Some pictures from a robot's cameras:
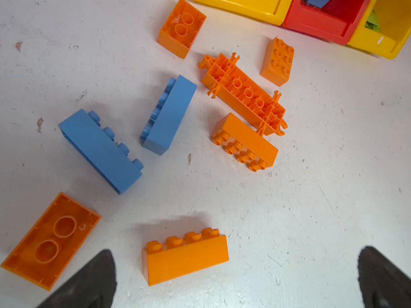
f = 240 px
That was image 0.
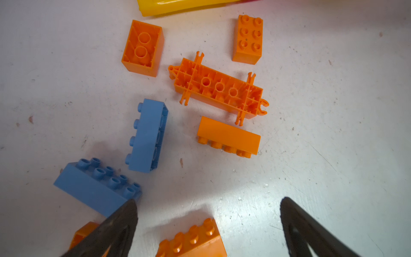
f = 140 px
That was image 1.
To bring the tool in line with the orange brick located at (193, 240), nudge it left.
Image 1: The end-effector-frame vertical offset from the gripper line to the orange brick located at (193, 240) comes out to 2 inches down.
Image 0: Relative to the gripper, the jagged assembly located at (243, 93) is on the right.
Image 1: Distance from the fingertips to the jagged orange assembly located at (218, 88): 5 inches.
